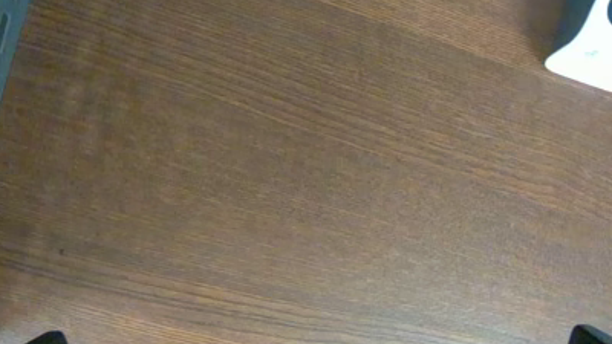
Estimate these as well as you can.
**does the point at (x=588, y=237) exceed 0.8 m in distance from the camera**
Nope.

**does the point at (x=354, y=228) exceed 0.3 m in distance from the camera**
Yep.

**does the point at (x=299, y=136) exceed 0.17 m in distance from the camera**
Yep.

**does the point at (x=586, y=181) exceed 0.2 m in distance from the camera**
Yep.

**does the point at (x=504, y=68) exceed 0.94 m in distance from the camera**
Nope.

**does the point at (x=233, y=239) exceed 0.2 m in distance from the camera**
Yep.

